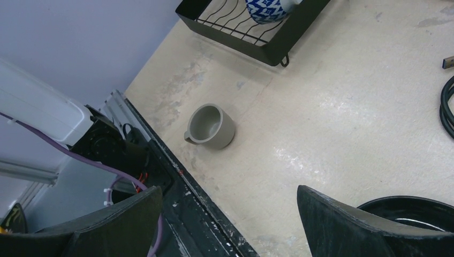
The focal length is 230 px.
As the wrist camera sees it, which direction, left or right, brings the gripper toward contact with the cup?
A. right
B. left
=> B
Which side edge of the image is the black plate at (421, 212) not close to, right or left?
A. right
B. left
=> B
